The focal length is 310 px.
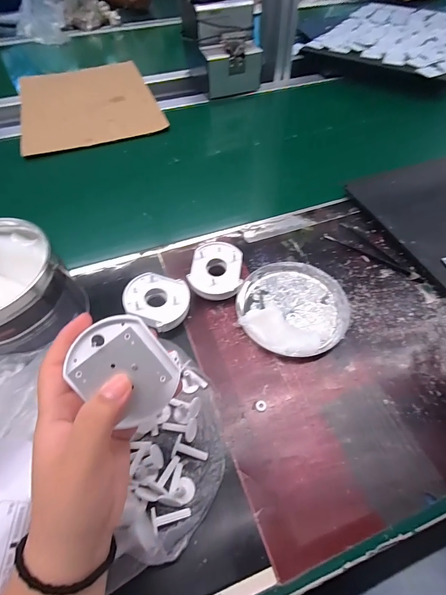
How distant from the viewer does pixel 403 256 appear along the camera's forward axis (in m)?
0.427

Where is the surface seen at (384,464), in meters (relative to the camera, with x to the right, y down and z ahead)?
(0.148, 0.153, 0.286)

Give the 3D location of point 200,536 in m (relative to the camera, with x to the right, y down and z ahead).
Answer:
(-0.019, 0.198, 0.261)

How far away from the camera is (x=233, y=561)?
250 millimetres

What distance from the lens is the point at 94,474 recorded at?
17.0 centimetres

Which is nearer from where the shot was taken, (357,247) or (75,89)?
(357,247)

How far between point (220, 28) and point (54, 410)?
77.9 centimetres

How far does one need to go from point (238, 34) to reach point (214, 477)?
0.811m

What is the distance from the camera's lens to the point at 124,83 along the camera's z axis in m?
0.765

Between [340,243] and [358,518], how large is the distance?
0.321m

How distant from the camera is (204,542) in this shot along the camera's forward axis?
0.847 feet

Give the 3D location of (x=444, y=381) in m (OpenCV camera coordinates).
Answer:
(0.232, 0.089, 0.327)

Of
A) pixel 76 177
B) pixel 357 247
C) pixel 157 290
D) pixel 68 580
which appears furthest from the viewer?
pixel 76 177

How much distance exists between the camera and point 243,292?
15.48 inches

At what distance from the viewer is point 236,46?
65.8cm

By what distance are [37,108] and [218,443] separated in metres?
0.787

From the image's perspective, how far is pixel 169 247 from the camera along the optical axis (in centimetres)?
44.5

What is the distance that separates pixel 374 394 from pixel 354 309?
0.338 ft

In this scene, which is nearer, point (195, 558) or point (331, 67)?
point (195, 558)

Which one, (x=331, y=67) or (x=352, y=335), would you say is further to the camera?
(x=331, y=67)

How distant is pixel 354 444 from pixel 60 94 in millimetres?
904

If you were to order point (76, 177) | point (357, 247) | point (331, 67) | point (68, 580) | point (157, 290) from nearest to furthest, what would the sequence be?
point (68, 580), point (157, 290), point (357, 247), point (76, 177), point (331, 67)

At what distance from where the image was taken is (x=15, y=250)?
1.125 ft
